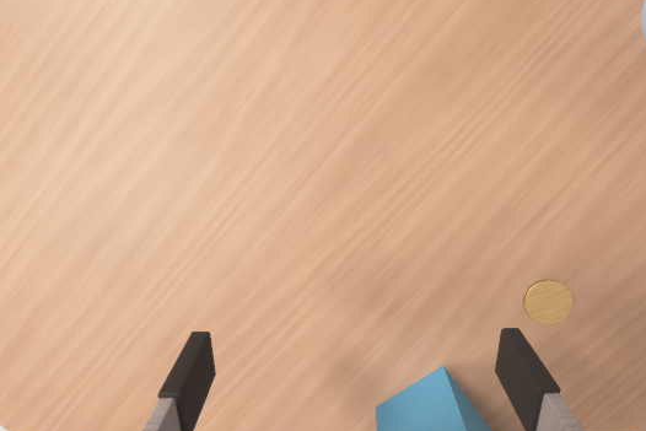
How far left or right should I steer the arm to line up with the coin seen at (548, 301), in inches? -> right 3.7 in
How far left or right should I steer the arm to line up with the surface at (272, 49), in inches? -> left 1.4 in
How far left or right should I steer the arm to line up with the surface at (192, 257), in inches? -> left 3.1 in
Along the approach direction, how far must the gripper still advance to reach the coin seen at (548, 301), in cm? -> around 4.8 cm
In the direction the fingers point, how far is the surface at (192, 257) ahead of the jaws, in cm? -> around 6.6 cm
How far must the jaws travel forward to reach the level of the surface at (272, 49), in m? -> around 0.084 m
